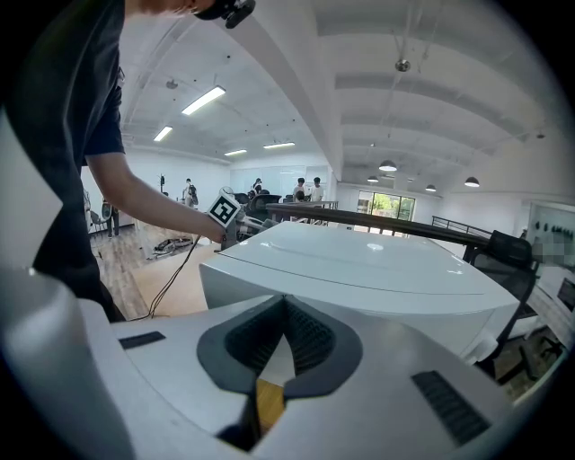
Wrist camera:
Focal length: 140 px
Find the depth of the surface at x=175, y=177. 454.3 centimeters
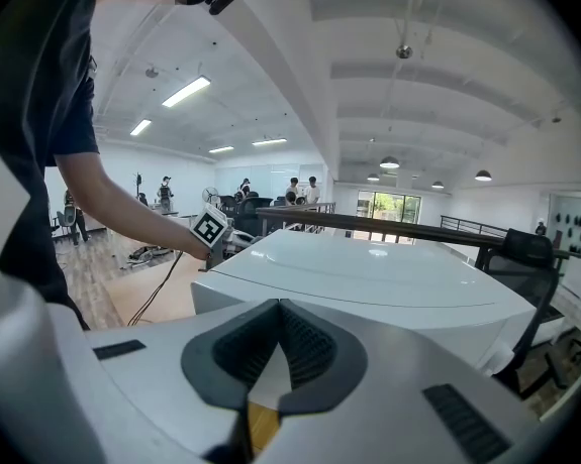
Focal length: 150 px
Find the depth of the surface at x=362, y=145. 537.0 centimeters
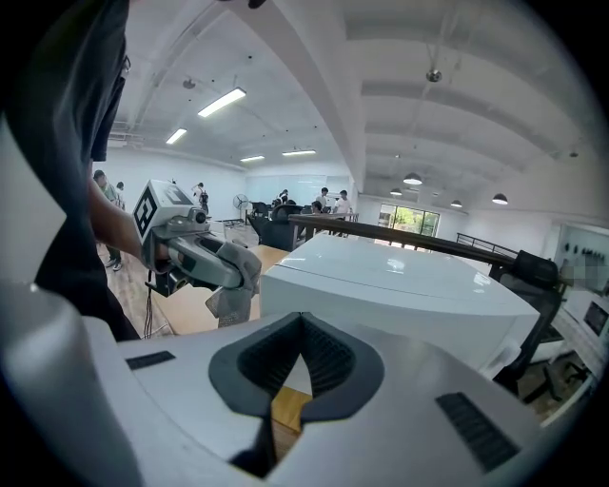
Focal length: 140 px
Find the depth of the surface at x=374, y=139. 394.2 centimeters
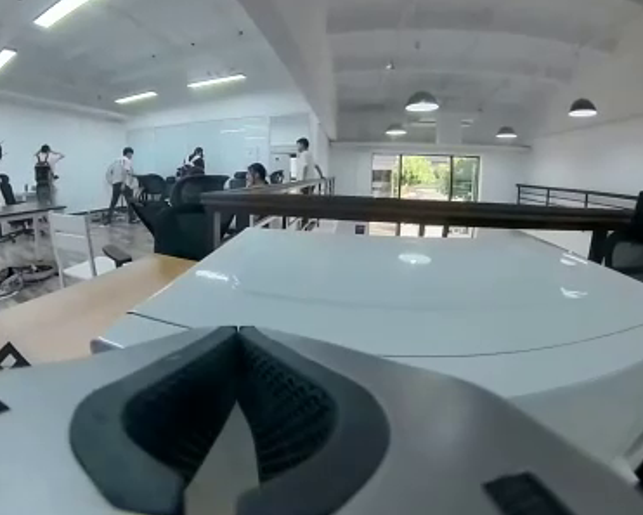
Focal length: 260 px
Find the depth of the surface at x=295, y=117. 515.9 centimeters
